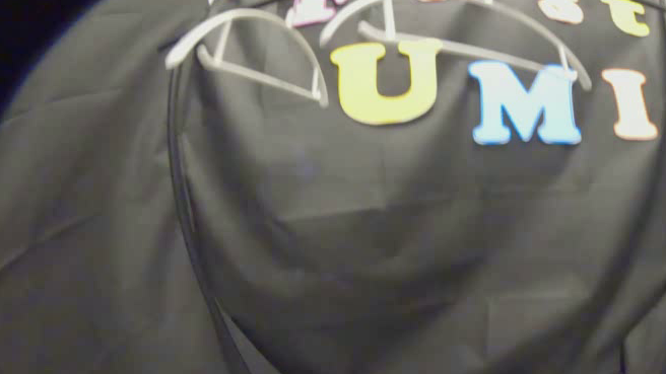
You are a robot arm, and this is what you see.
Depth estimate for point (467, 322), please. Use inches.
Roughly 33.0 inches.

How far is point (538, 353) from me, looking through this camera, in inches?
Roughly 29.9 inches.

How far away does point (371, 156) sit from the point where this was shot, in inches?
Roughly 36.1 inches.

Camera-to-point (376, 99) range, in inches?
Roughly 36.0 inches.

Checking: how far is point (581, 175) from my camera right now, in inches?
Roughly 30.1 inches.

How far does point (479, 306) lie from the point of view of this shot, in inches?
Roughly 32.7 inches.

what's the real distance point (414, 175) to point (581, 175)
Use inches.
Roughly 20.1 inches.

